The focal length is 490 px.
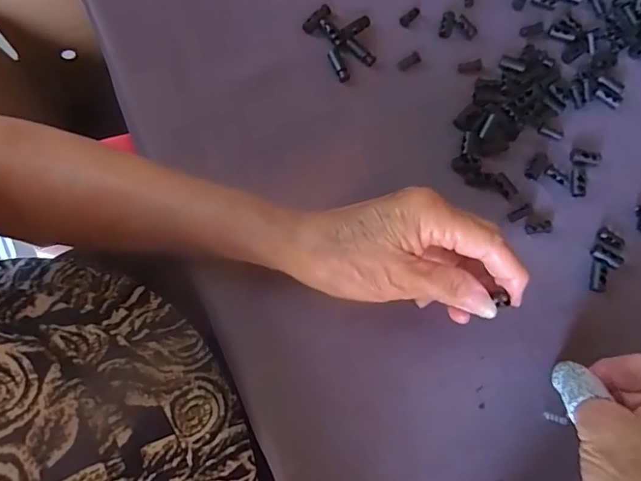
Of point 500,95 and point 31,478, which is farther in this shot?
point 500,95

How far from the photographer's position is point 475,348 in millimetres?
315

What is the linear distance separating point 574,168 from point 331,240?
19.4cm

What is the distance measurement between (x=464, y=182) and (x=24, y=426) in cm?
29.3

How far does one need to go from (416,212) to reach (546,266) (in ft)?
0.407

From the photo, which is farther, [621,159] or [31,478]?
[621,159]

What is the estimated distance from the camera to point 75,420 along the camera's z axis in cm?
24.7

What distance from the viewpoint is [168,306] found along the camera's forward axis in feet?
1.179

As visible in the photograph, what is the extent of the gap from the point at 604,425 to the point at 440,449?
0.305ft

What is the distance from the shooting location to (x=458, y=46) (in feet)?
1.199

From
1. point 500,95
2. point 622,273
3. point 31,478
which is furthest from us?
point 500,95

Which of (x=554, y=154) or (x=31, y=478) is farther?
(x=554, y=154)

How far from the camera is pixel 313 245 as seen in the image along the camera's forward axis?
0.861 feet

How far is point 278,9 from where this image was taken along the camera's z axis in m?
1.170

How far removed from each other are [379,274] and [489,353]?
0.353 ft

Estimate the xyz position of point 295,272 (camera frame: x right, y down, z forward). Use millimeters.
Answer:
(-14, 18, 272)

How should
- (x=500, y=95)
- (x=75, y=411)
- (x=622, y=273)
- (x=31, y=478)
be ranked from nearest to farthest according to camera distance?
(x=31, y=478) → (x=75, y=411) → (x=622, y=273) → (x=500, y=95)

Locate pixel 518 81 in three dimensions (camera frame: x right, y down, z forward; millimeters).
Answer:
(142, -114, 355)

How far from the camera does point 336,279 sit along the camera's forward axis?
265 mm

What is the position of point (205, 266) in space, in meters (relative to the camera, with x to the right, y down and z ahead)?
(-0.074, 0.017, 0.310)

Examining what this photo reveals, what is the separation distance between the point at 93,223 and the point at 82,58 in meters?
0.625

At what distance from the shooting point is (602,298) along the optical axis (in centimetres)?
31.8

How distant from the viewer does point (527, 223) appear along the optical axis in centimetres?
33.1
